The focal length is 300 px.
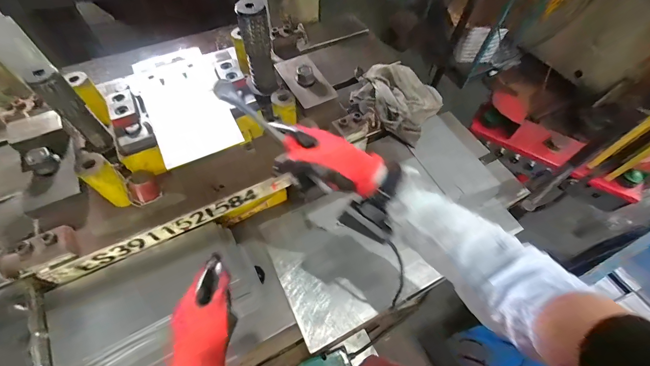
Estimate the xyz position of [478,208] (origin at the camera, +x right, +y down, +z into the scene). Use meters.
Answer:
(0.340, 0.057, 0.671)

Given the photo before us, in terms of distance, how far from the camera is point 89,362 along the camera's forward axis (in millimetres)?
456

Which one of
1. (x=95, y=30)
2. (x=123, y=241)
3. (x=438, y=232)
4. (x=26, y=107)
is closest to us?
(x=438, y=232)

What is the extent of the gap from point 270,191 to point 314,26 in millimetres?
725

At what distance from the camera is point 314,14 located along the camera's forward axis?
39.56 inches

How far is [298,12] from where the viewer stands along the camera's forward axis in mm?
986

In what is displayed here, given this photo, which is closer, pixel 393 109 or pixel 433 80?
pixel 393 109

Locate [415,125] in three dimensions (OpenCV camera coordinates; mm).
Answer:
(229, -145, 766)

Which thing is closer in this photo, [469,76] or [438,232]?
[438,232]

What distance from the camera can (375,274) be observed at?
62.6cm

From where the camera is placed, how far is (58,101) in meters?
0.426

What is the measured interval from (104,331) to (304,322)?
0.316m

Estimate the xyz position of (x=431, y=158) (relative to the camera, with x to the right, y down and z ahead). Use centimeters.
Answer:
(25.9, -5.9, 73.8)

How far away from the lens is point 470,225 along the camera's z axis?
352 millimetres

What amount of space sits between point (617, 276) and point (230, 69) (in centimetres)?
167.5

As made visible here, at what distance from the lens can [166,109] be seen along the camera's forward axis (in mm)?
507

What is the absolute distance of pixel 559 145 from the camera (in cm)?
107.1

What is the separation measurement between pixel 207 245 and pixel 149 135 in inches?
8.43

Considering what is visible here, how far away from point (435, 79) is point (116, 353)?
1674 mm

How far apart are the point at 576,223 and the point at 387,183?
1.515m

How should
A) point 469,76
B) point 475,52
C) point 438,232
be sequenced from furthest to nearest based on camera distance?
1. point 469,76
2. point 475,52
3. point 438,232

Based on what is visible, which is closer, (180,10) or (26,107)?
(26,107)

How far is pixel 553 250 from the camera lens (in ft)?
5.459
